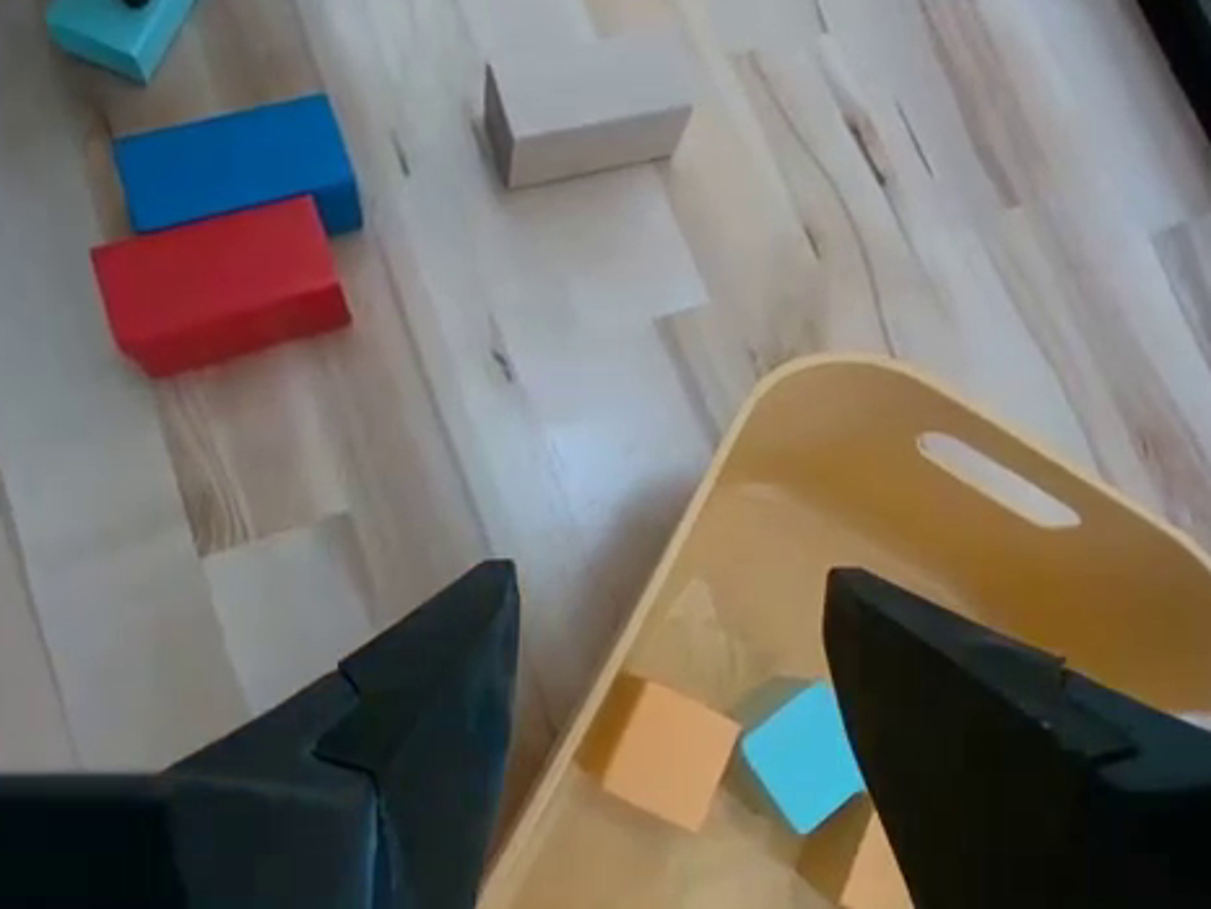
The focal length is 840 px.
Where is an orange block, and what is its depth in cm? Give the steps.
Location: (666, 746)
Edge pixels: (632, 807), (688, 695)
Size in the image = sqrt((688 - 632)^2 + (807 - 695)^2) = 125 px
Physical size ≈ 3.1 cm
Depth = focal length * physical size / size in the image = 840 * 3.1 / 125 = 20.8 cm
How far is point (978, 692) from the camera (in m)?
0.070
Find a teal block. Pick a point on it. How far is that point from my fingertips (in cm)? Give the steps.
Where the fingertips would meet: at (682, 597), depth ≈ 10.9 cm
Teal block: at (809, 751), depth ≈ 22.2 cm
Ahead = object depth - fingertip depth = 22.2 - 10.9 = 11.3 cm
Right of the fingertips ≈ 4.5 cm
Down from the fingertips ≈ 6.0 cm
Total distance = sqrt(ahead^2 + right^2 + down^2) = sqrt(11.3^2 + 4.5^2 + 6.0^2) = 13.6 cm
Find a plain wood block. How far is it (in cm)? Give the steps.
Location: (583, 112)
Edge pixels: (575, 45), (599, 170)
Size in the image = sqrt((599 - 575)^2 + (170 - 45)^2) = 127 px
Physical size ≈ 3.8 cm
Depth = focal length * physical size / size in the image = 840 * 3.8 / 127 = 25.1 cm
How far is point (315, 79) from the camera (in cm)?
27.5
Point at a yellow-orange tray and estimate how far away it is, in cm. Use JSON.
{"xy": [1056, 538], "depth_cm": 22.4}
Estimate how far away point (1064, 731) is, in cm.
6.3
